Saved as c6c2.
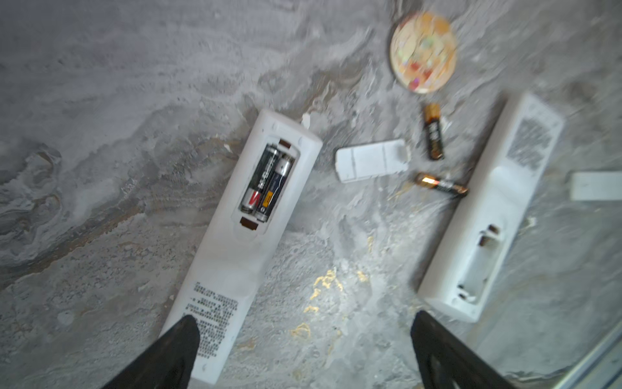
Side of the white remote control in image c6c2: right.
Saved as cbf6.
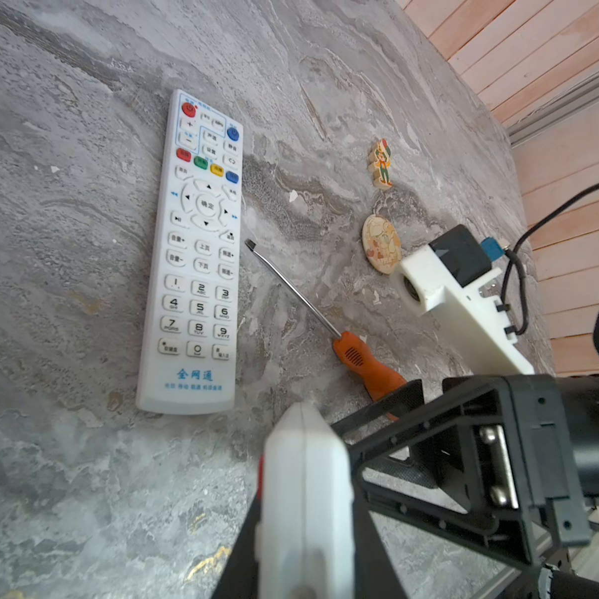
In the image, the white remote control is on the left.
